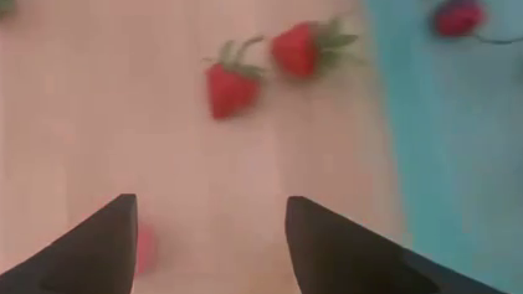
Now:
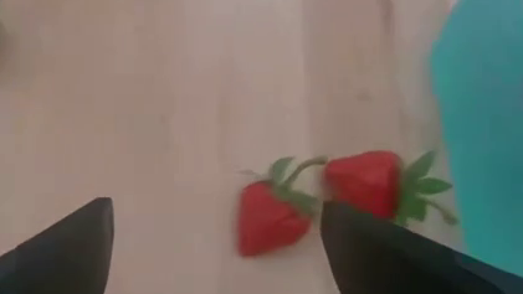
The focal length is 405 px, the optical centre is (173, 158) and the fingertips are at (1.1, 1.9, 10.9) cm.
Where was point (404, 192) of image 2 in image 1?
[320, 50]
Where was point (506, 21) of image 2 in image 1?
out of view
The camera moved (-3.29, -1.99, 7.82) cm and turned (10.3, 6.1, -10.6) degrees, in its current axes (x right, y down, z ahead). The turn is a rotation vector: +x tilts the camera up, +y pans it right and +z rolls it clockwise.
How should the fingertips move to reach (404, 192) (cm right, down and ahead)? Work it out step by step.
In image 1: (320, 50)
Lens distortion: small
Without the rotation = (320, 50) rotated by (-10.3, -6.1, 10.6) degrees = (280, 150)
Disparity in x = 280 − 404 = -124 px
Pixels from centre = 280 − 173 = 107 px
Depth = (focal length × move right − pixels from centre × move ahead) ÷ disparity = (405 × (-3.29) − 107 × 7.82) ÷ (-124) = (-1332.45 − 836.74) ÷ (-124) = -2169.19 ÷ (-124) = 17.5 cm
Right of the camera = (x − centre x) × depth ÷ focal length = (404 − 173) × 17.5 ÷ 405 = 10.0 cm
Down from the camera = (y − centre y) × depth ÷ focal length = (192 − 158) × 17.5 ÷ 405 = 1.5 cm
From the fingertips = (right, down, depth) − fingertips = (10.0, 1.5, 17.5) − (1.1, 1.9, 10.9) = (8.9, -0.4, 6.6) cm
Would closing now pinch that exact spot? no
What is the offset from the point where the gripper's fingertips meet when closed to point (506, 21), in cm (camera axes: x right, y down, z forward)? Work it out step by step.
In image 1: out of view, so can't triangulate
Depth ≈ 16.3 cm
Right of the camera ≈ 13.6 cm
Down from the camera ≈ -5.6 cm
From the fingertips = (right, down, depth) − fingertips = (13.6, -5.6, 16.3) − (1.1, 1.9, 10.9) = (12.5, -7.5, 5.4) cm
Would closing now pinch that exact spot? no
